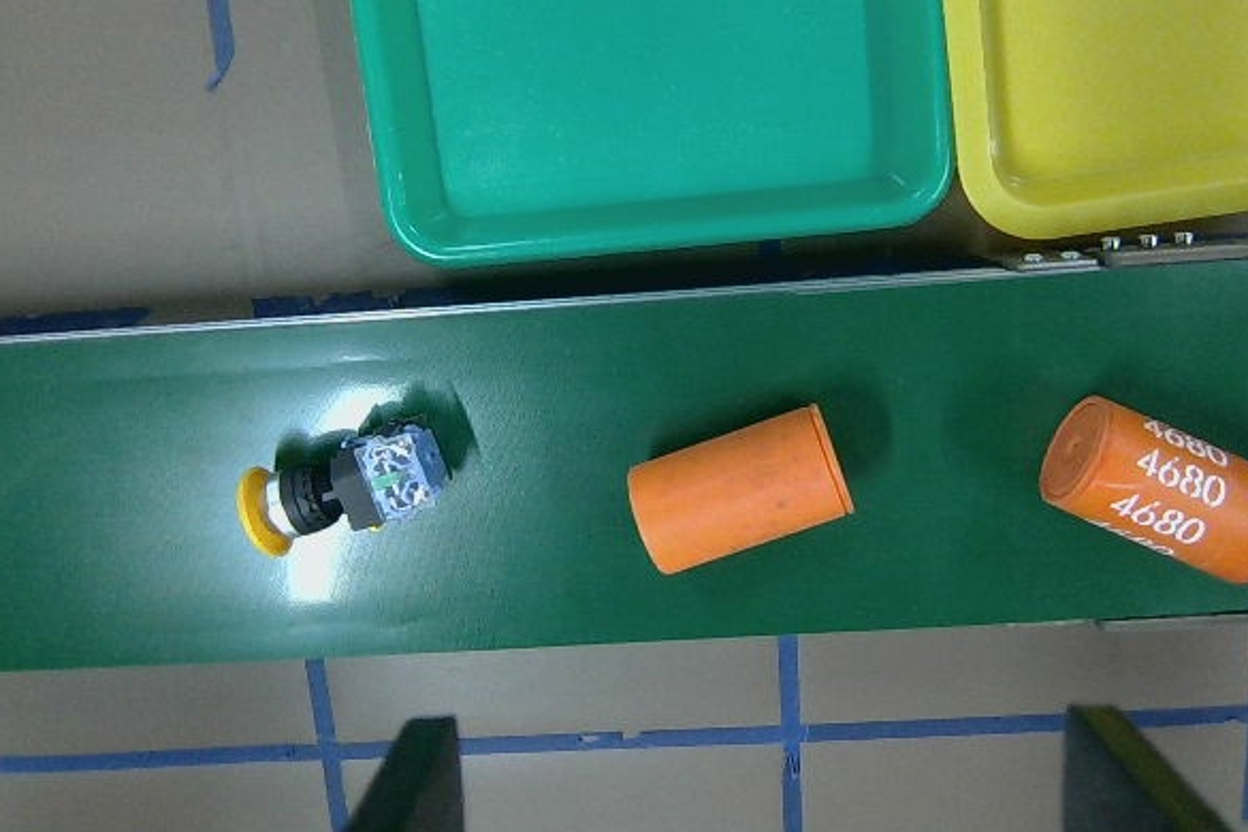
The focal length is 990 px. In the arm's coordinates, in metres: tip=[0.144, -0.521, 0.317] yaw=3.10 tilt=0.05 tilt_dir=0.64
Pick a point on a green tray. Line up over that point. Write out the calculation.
Green tray: at (624, 56)
Spot straight below the gripper: (739, 434)
Error right in the picture ≈ -0.049 m
Error up in the picture ≈ 0.158 m
Picture right, in the arm's axes = (cos(yaw), sin(yaw)) = (cos(3.10), sin(3.10)) = (-0.999, 0.042)
Picture up, in the arm's axes = (-sin(yaw), cos(yaw)) = (-0.042, -0.999)
Move = error right · picture right + error up · picture up = -0.049 · (-0.999, 0.042) + 0.158 · (-0.042, -0.999) = (0.042, -0.160) m
Target = tip + move = (0.144, -0.521) + (0.042, -0.160) = (0.186, -0.681) m
Length of the move = √(0.042² + (-0.160)²) = 0.165 m
Lined up before the move (within 0.02 m)? 0.165 ≥ 0.02, so no
